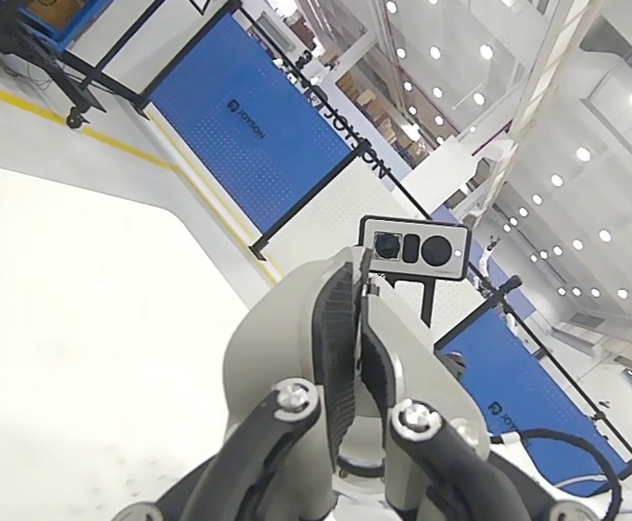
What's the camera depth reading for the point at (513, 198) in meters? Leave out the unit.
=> 6.63
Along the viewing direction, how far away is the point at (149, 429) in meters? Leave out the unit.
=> 0.38
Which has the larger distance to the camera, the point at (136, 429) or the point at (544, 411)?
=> point at (544, 411)
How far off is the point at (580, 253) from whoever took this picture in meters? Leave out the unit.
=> 6.37
